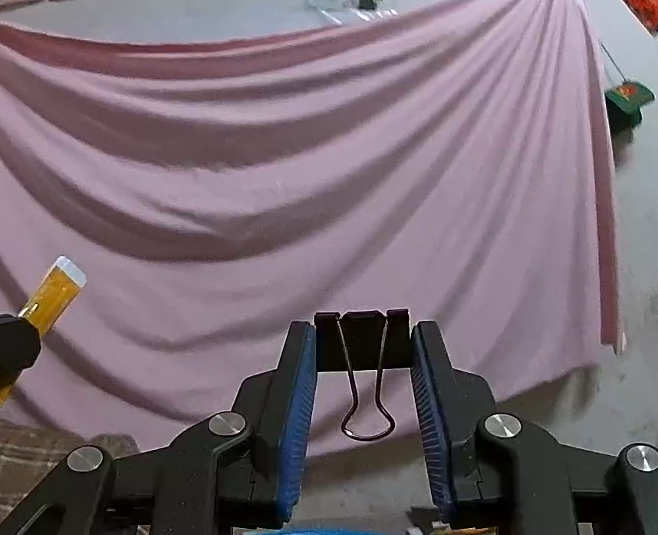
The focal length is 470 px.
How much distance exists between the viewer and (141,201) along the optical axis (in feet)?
3.181

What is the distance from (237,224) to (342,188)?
0.242 meters

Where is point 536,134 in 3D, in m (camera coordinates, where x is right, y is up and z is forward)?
(0.510, 0.318, 1.048)

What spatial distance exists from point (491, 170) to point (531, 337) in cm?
41.1

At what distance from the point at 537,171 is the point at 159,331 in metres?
0.948

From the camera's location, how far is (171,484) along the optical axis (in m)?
0.068

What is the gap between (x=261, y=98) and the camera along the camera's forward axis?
99.8 centimetres

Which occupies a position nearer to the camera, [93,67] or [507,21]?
[93,67]

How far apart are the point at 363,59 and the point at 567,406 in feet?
3.470

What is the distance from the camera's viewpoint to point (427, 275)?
103.6cm

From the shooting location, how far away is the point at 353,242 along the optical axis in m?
1.033

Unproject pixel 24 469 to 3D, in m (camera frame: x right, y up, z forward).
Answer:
(-0.270, -0.187, 0.329)

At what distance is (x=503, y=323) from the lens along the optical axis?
1.040 metres

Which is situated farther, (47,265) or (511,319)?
(511,319)

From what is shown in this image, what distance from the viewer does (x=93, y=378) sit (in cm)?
93.0

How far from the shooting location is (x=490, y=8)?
1057 mm

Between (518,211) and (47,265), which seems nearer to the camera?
(47,265)

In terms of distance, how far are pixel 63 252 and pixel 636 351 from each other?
1.542m

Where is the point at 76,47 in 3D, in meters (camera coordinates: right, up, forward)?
(-0.621, 0.505, 0.930)

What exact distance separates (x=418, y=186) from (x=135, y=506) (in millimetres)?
1029

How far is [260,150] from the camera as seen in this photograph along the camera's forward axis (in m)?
1.012
